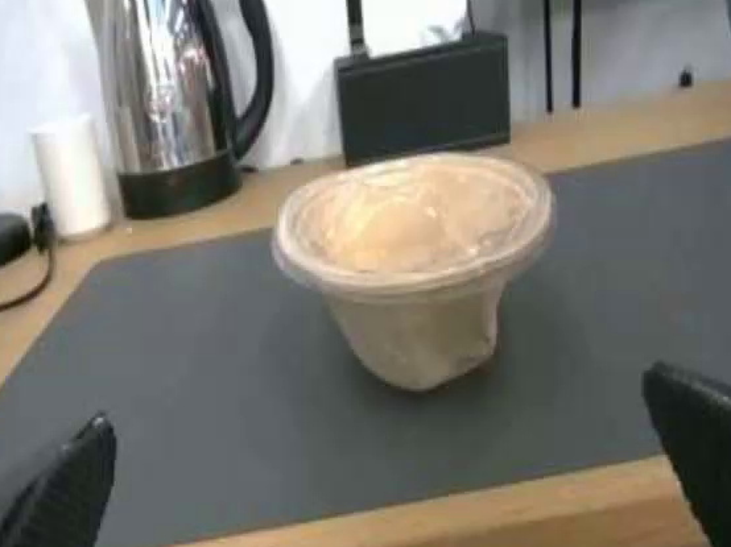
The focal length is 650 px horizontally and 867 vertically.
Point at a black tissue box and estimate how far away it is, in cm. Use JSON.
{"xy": [434, 98], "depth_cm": 73.5}
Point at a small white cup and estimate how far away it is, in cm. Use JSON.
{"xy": [65, 144], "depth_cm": 68.5}
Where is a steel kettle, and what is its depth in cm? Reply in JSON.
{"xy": [178, 135], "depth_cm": 72.2}
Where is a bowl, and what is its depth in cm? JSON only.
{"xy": [425, 322], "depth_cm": 30.3}
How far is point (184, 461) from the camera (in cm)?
32.8
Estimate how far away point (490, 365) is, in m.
0.35
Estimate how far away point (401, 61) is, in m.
0.72
